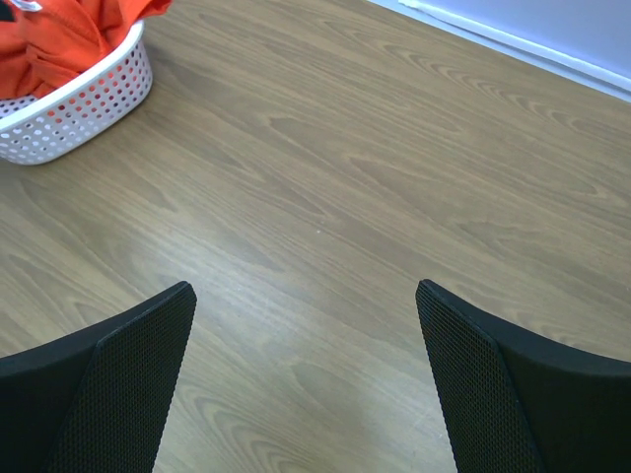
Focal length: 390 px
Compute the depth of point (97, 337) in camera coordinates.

The camera is 9.2 centimetres from point (97, 337).

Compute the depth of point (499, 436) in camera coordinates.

The camera is 8.3 centimetres from point (499, 436).

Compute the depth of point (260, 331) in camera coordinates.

The camera is 35.5 centimetres from point (260, 331).

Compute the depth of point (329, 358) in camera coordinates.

The camera is 34.2 centimetres from point (329, 358).

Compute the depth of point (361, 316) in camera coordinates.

The camera is 35.6 centimetres from point (361, 316).

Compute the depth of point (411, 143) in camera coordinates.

The camera is 42.9 centimetres from point (411, 143).

